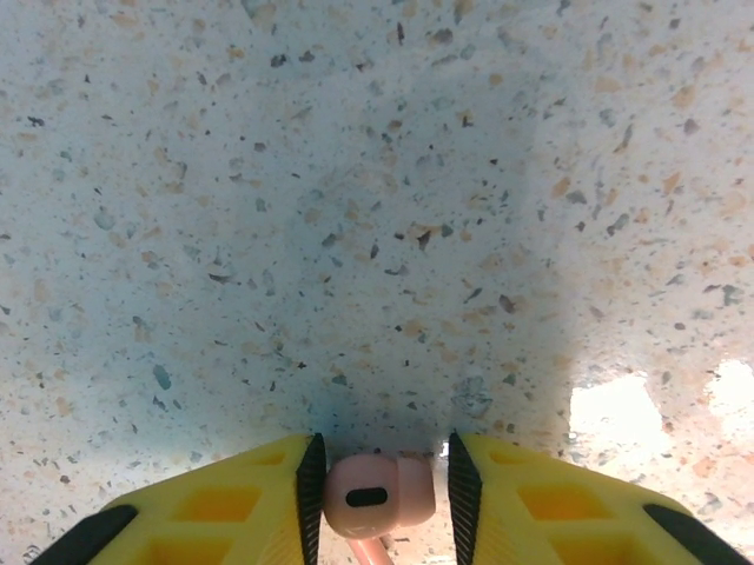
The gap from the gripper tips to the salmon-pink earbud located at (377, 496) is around 12mm.
